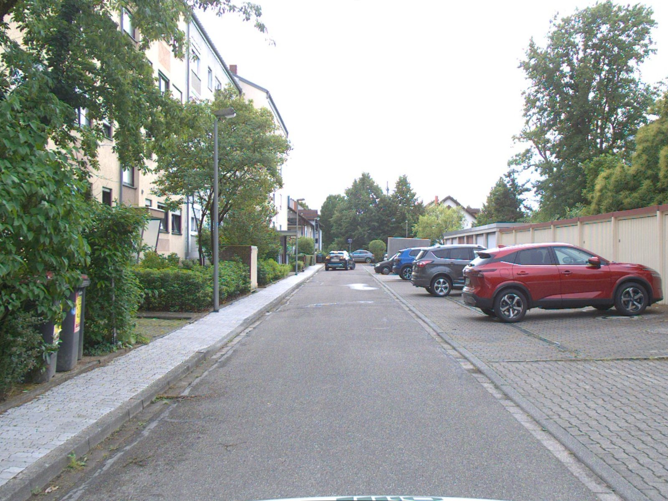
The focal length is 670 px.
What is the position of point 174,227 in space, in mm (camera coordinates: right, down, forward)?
(-7637, -1066, 32621)

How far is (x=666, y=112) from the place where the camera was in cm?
2762

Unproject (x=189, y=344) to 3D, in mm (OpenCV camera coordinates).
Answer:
(-2258, 1401, 10620)

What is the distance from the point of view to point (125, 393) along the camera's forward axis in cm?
697

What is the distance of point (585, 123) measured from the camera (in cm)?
5001

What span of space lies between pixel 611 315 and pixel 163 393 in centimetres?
1040

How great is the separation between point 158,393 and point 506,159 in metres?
58.4

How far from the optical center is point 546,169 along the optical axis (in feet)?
172

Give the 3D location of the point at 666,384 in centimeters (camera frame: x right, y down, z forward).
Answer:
(377, 145, 756)

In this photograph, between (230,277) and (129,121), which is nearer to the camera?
(129,121)

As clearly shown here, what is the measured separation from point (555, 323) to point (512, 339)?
8.34 ft

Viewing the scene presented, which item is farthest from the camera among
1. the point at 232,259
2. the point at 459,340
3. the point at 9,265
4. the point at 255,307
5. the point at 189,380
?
the point at 232,259

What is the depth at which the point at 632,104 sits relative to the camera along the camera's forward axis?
51.5 metres

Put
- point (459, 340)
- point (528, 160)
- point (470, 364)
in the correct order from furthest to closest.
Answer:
1. point (528, 160)
2. point (459, 340)
3. point (470, 364)

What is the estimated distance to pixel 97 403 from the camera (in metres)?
6.52

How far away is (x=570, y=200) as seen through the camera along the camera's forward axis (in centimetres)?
4912

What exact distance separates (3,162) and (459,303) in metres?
15.3

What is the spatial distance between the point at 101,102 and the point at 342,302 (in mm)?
10371

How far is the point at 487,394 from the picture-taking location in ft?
23.4

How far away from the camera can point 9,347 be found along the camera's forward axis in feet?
21.0

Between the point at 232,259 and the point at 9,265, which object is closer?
the point at 9,265

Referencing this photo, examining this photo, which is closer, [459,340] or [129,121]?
[129,121]

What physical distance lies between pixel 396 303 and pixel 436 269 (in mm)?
4121
